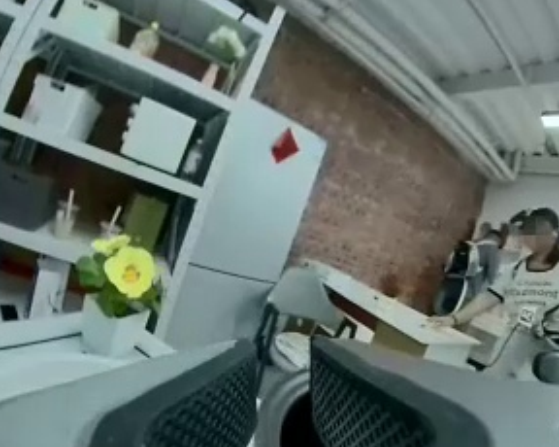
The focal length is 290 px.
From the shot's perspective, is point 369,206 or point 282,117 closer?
point 282,117

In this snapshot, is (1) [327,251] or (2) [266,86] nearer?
(2) [266,86]

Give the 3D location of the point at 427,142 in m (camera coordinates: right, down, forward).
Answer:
(1.587, -0.836, 2.855)

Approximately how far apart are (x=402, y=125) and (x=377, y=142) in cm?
40.4

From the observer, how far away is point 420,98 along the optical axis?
7.903 feet

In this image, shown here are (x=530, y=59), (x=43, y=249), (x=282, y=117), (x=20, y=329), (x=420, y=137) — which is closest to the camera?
(x=20, y=329)

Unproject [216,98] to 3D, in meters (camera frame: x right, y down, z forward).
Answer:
(-0.275, -0.541, 1.182)

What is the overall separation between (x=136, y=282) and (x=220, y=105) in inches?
42.25

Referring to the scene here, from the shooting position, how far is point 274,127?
54.38 inches

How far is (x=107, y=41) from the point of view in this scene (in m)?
0.94

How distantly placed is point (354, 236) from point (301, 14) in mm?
1860

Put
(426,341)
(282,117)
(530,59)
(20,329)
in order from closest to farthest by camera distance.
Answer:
(20,329)
(426,341)
(282,117)
(530,59)

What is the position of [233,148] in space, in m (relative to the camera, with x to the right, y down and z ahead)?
(-0.210, -0.343, 1.309)

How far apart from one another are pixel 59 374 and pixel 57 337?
0.09m

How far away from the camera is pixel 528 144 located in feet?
9.67

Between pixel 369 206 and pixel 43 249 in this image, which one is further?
pixel 369 206

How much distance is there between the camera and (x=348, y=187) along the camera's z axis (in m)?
2.43

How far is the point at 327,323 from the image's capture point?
1652mm

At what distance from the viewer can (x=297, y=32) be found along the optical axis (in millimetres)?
1953

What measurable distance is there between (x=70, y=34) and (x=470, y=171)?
4179 millimetres

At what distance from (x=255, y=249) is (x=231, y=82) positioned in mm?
1042

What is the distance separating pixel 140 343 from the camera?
39.6 cm

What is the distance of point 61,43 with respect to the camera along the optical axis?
979 millimetres
